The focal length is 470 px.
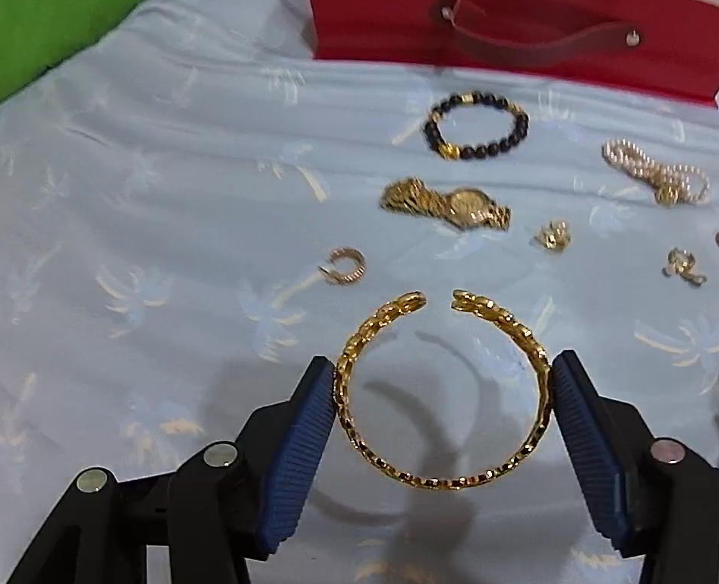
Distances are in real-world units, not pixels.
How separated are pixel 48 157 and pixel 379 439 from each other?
1.005 ft

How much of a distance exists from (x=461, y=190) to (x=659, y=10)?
0.19 metres

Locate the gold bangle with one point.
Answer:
[445, 393]

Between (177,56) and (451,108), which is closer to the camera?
(451,108)

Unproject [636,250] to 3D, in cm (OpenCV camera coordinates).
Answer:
(13.9, -1.8, 20.6)

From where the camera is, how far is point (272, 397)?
18.3 centimetres

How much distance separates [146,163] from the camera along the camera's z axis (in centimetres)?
26.6

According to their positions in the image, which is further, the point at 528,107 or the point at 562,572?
the point at 528,107

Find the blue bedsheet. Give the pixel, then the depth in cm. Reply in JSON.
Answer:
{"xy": [99, 217], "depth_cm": 24.5}

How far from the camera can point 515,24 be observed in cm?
26.1

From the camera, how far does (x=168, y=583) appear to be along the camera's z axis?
0.14m

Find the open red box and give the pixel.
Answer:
[532,42]

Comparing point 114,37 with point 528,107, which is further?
point 114,37

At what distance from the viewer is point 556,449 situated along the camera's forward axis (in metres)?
0.16

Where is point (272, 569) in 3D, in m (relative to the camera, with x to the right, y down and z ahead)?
(-0.035, 0.100, 0.146)

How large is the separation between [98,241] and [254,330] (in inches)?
4.62

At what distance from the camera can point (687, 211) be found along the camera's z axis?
0.22 m

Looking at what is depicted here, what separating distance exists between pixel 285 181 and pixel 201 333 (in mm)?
96

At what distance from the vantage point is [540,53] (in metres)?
0.24

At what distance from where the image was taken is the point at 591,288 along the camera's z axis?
197mm
